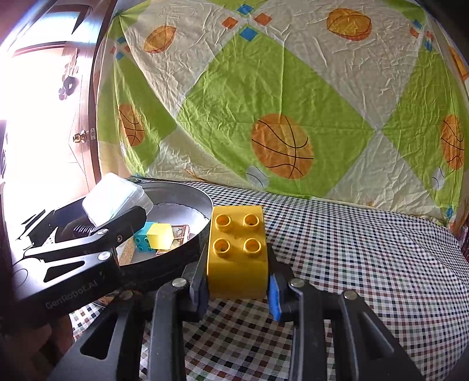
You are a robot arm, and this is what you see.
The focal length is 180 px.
Which side of the yellow block at (160,236) do I nudge, left or right, so it ends up closer to the middle of the image? Answer in JSON. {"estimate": "left"}
Which piece, left or right, would the yellow block at (160,236) land in if the picture were sliced top to bottom at a point between the yellow block at (160,236) and the yellow studded toy brick at (236,262)? Answer in JSON. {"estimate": "left"}
Suppose two copies of the checked cloth at (367,248) slid sideways at the same speed in opposite directions. Which way, right or left, is the one that exits the photo first going? Answer in JSON. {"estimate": "right"}
